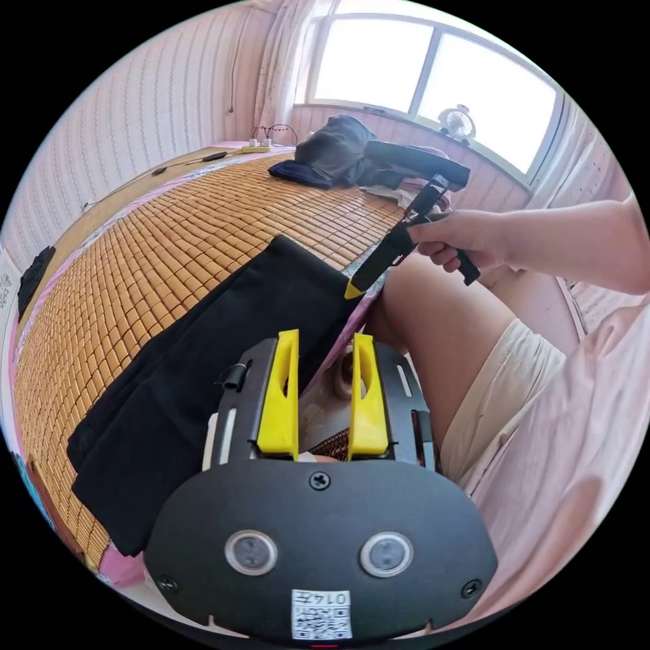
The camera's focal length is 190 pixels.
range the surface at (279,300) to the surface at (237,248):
0.175 meters
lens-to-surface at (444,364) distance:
0.226 meters
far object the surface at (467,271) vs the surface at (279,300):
the surface at (279,300)
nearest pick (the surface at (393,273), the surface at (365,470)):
the surface at (365,470)
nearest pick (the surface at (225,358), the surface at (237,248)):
the surface at (225,358)
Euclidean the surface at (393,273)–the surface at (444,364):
0.199 meters
